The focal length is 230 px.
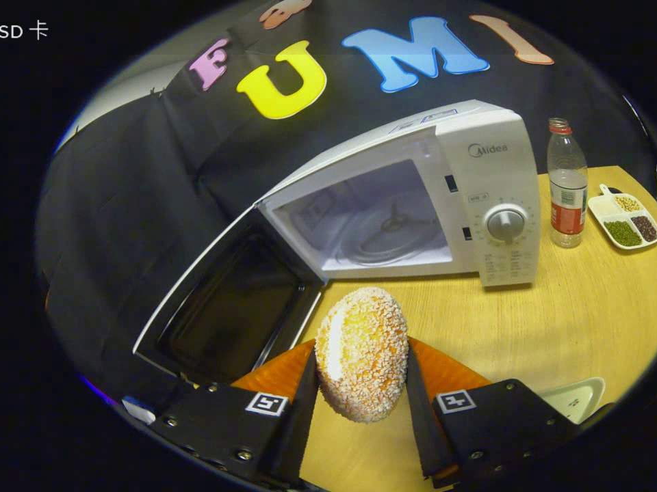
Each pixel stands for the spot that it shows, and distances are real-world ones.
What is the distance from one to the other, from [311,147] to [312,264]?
467 mm

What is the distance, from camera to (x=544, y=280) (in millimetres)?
189

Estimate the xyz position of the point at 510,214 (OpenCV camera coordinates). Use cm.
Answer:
(16.8, -3.6, 15.1)

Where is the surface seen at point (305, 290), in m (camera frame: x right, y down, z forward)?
(-0.045, 0.095, 0.410)

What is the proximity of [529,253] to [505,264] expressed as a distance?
3.5 centimetres

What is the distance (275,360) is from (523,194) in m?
0.24

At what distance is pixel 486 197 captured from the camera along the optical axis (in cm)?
15.6

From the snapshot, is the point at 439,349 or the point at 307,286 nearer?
the point at 439,349

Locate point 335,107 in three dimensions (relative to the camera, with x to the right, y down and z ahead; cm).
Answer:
(0.4, -46.4, 52.7)

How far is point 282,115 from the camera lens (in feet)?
1.94

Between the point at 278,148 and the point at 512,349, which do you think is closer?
the point at 512,349

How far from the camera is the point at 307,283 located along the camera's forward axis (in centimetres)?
41.7

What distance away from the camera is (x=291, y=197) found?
1.024 ft

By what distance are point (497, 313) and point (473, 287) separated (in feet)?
0.21

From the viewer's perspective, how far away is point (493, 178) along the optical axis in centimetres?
13.9

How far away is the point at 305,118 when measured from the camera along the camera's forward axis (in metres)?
0.58

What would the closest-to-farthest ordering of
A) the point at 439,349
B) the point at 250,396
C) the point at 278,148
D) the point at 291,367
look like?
1. the point at 250,396
2. the point at 291,367
3. the point at 439,349
4. the point at 278,148

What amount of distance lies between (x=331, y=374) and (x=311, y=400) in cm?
2.1

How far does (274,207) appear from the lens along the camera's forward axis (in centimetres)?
35.0

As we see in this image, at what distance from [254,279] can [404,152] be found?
0.983ft

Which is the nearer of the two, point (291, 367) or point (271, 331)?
point (291, 367)

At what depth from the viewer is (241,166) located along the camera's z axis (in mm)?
783

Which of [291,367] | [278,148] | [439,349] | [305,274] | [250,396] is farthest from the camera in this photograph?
[278,148]
